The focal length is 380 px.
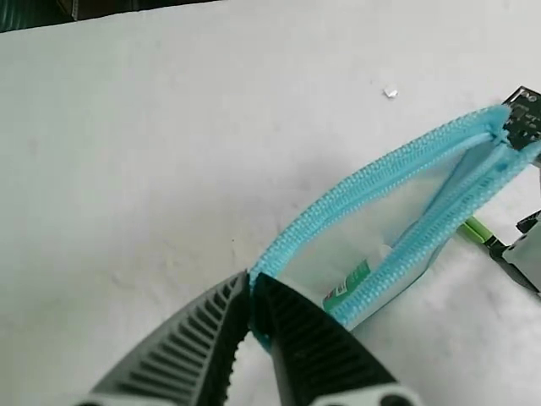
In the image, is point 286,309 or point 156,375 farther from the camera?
point 286,309

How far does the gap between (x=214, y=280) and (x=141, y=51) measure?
0.242 metres

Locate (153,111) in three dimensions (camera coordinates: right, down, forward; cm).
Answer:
(-11.0, -8.8, 36.3)

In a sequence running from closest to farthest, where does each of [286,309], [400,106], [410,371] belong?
1. [286,309]
2. [410,371]
3. [400,106]

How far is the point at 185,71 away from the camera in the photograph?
0.374 m

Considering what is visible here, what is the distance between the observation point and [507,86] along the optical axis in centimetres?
35.2

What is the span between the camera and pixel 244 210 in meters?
0.328

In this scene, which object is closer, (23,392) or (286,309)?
(286,309)

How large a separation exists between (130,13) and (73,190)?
0.644 ft

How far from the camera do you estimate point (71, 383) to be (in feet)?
0.955

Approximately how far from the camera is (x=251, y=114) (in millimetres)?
357

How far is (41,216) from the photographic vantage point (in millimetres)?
335

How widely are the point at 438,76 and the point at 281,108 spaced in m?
0.150

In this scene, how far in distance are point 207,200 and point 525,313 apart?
257 mm

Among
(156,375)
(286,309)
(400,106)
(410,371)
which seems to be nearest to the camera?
(156,375)

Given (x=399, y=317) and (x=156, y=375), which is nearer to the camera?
(x=156, y=375)

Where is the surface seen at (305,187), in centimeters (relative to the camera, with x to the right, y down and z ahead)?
(3.1, -1.4, 33.1)

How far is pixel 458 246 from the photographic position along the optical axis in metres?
0.285

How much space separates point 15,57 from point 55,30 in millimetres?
49

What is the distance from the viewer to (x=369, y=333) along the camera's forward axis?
271mm

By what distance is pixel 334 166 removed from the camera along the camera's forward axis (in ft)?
1.106

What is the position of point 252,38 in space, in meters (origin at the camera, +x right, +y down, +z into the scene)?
(-0.017, -0.165, 0.382)
